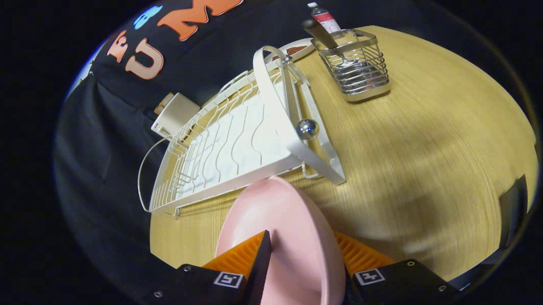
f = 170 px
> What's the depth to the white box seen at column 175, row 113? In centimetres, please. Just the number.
55.7
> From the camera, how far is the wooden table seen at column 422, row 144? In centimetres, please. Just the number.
11.9
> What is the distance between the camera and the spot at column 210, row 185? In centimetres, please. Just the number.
31.0
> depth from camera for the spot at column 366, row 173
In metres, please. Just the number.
0.146
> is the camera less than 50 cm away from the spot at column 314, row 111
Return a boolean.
True
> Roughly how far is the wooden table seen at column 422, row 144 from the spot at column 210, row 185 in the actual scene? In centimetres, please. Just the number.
34.6
